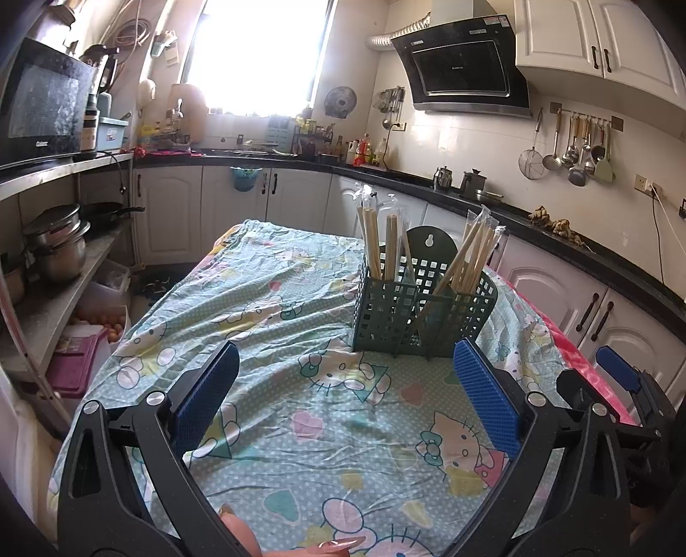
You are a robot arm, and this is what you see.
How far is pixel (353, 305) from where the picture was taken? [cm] Roughly 43.0 centimetres
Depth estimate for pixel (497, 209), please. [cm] Roughly 113.3 centimetres
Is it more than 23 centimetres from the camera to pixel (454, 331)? Yes
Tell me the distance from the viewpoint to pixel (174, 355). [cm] Roughly 25.5 centimetres
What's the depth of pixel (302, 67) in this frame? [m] Roughly 1.706 metres
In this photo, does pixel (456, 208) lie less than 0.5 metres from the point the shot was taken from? No
